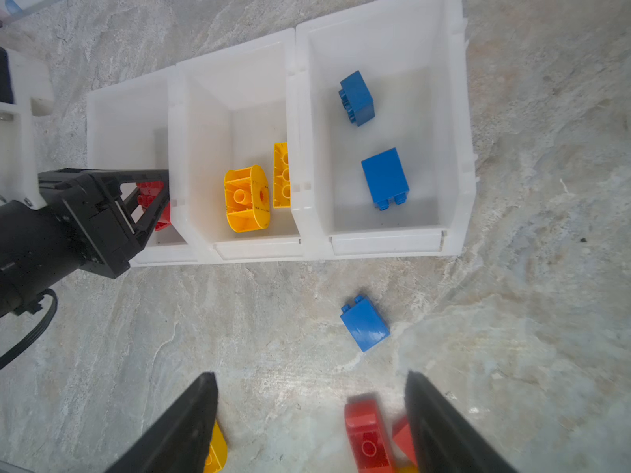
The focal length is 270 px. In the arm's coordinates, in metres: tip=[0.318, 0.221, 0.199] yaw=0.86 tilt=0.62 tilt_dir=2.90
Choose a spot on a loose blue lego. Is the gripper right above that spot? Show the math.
Loose blue lego: at (363, 323)
Where the gripper would land: (364, 306)
Gap right in the picture ≈ -0.002 m
Gap up in the picture ≈ -0.015 m
Picture right, in the arm's axes = (cos(yaw), sin(yaw)) = (cos(0.86), sin(0.86)) = (0.652, 0.758)
Picture up, in the arm's axes = (-sin(yaw), cos(yaw)) = (-0.758, 0.652)
Move = gap right × picture right + gap up × picture up = -0.002 × (0.652, 0.758) + (-0.015) × (-0.758, 0.652) = (0.010, -0.011) m
Target = tip + move = (0.318, 0.221) + (0.010, -0.011) = (0.328, 0.210) m
Length of the move = √(0.010² + (-0.011)²) = 0.015 m
Lined up (within 0.02 m)? 0.015 < 0.02, so yes
